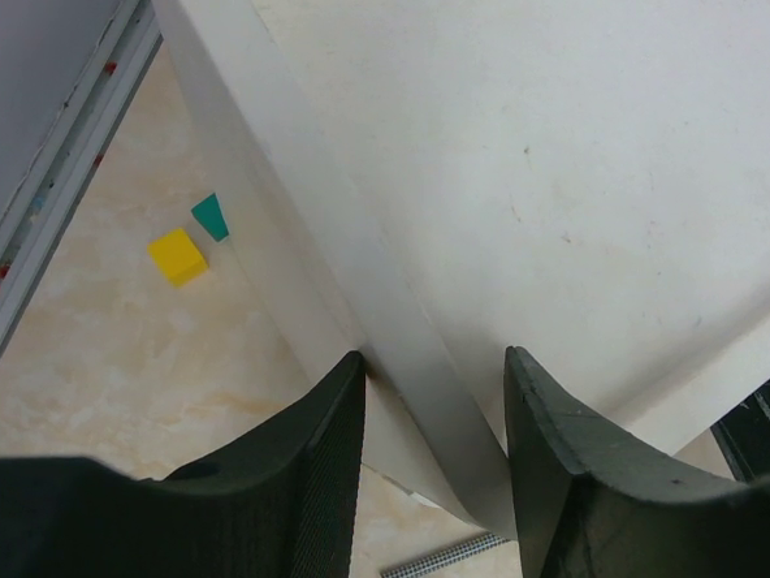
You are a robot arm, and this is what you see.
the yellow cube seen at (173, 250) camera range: 35 cm
